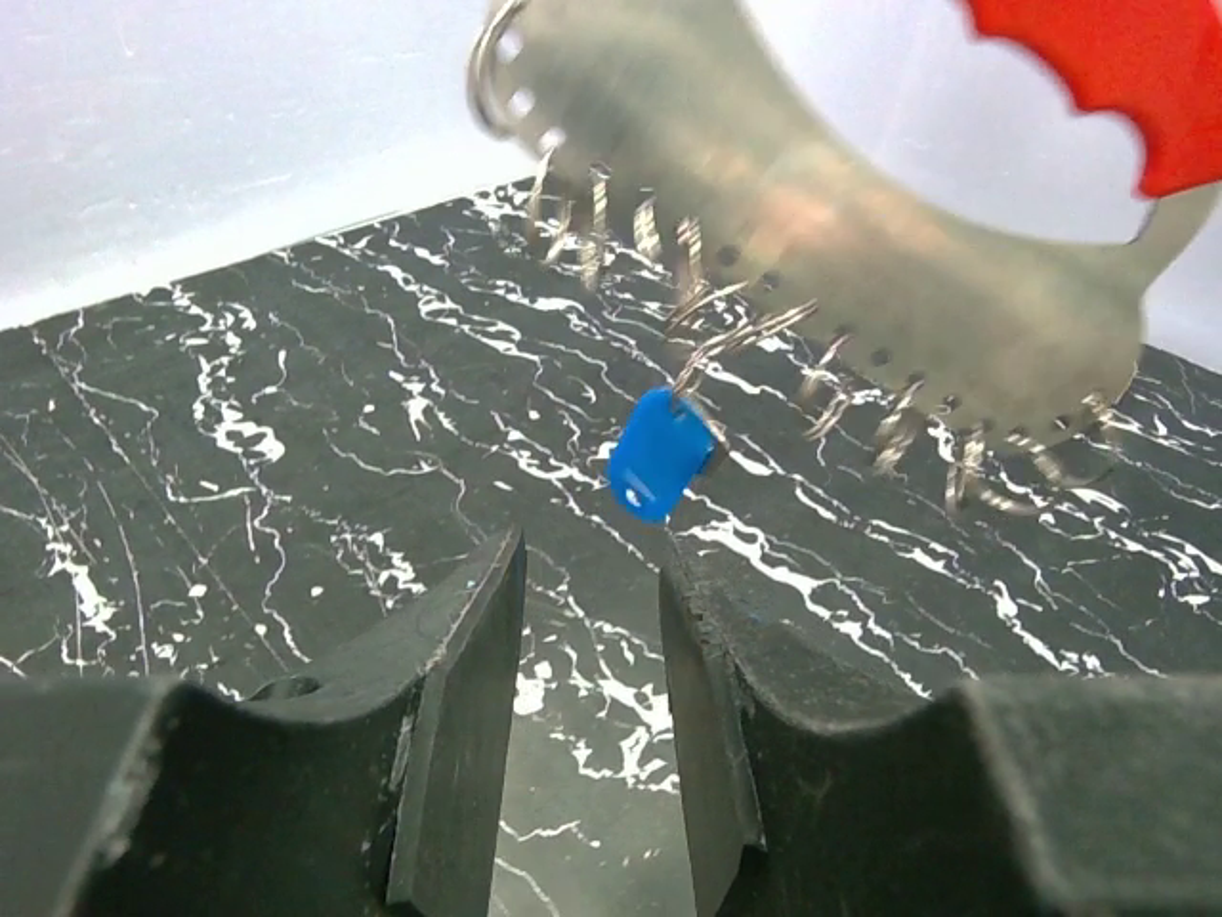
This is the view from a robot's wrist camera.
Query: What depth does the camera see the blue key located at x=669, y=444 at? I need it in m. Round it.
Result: 0.16m
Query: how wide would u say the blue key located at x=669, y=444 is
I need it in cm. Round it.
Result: 2cm
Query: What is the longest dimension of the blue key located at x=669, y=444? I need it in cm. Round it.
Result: 3cm
